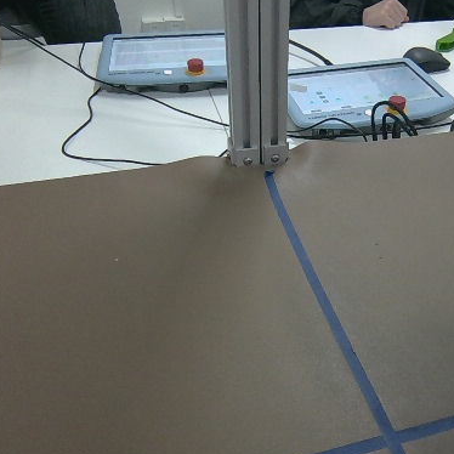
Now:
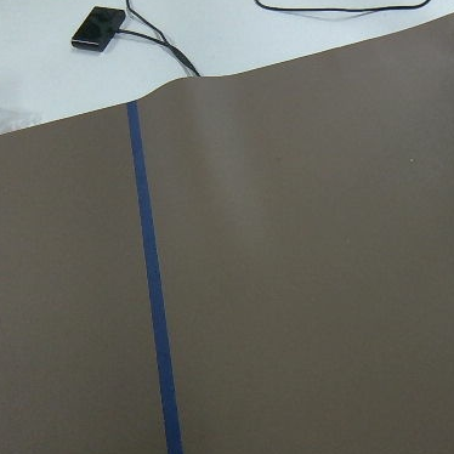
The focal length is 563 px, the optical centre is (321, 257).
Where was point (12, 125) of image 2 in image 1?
out of view
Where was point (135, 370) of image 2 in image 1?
out of view
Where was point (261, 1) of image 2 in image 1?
[67, 151]
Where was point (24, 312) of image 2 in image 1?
out of view
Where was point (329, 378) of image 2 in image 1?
out of view
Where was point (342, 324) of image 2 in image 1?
out of view
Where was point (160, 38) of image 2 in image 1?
out of view
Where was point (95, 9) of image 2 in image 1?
out of view
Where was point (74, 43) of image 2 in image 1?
out of view
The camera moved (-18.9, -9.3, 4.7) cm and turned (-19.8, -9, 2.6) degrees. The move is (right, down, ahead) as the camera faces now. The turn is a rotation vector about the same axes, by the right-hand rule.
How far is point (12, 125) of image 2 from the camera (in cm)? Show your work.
Same point in image 1: out of view, so can't triangulate
Depth by eye ≈ 68.9 cm
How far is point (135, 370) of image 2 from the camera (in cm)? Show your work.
Same point in image 1: out of view, so can't triangulate
Depth by eye ≈ 40.7 cm
